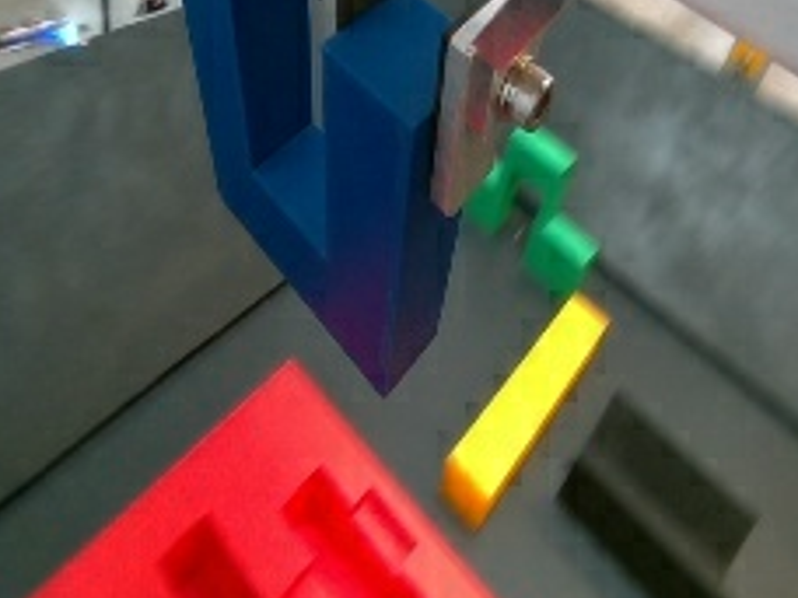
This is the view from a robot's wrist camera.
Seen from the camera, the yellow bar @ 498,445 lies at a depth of 42 cm.
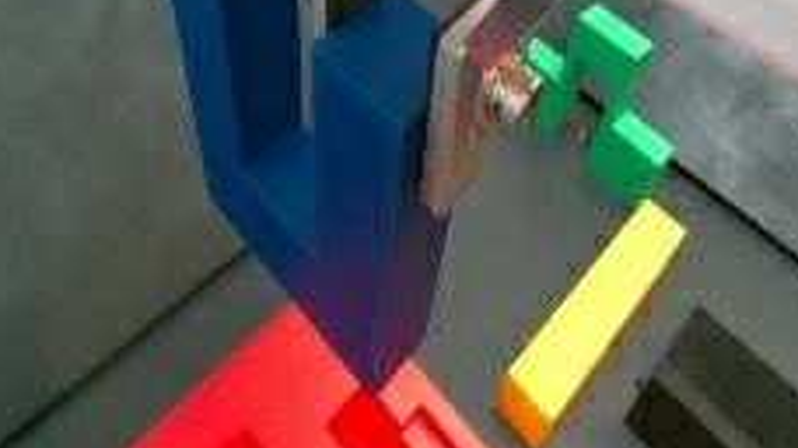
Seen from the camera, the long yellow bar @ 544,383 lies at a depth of 37 cm.
